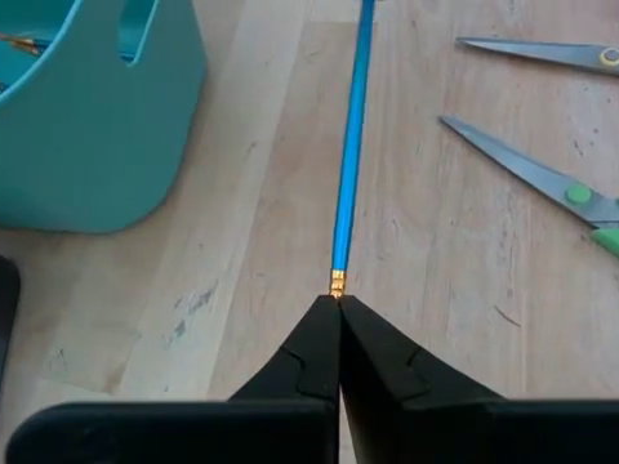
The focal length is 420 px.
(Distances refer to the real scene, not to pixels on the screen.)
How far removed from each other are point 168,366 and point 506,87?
0.238 m

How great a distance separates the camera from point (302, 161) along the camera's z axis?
0.239 m

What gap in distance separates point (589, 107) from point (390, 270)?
0.465 ft

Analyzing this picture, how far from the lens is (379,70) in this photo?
0.257 m

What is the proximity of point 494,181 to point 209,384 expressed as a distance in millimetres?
177

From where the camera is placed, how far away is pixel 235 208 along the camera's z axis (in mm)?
234

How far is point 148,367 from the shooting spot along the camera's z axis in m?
0.206

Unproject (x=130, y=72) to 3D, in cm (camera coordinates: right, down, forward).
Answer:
(-7.5, -6.7, 17.2)

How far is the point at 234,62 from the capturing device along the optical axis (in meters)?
0.274

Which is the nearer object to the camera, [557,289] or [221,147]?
[557,289]

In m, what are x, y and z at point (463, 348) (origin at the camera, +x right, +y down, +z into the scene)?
(0.070, 0.053, 0.192)

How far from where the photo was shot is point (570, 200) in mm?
206

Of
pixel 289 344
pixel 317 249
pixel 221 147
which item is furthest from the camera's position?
pixel 221 147

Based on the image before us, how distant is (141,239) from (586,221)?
0.230 meters

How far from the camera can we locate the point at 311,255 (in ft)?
0.714

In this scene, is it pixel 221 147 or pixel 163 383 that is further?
pixel 221 147

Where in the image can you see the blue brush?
[353, 142]

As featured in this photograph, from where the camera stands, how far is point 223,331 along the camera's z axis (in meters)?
0.208
